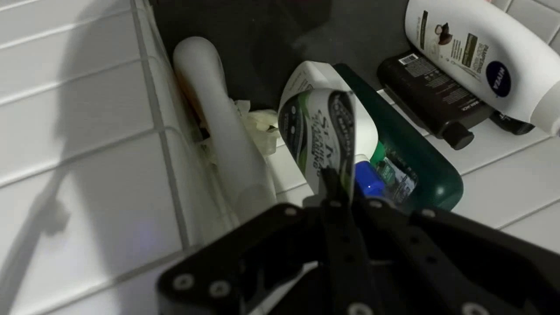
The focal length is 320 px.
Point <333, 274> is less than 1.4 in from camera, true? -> no
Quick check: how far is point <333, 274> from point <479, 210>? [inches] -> roughly 14.9 in
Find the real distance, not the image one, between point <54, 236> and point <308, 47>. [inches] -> roughly 13.4 in
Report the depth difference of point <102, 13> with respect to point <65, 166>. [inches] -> roughly 4.0 in
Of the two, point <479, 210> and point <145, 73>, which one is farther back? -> point <479, 210>
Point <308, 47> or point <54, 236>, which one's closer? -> point <54, 236>
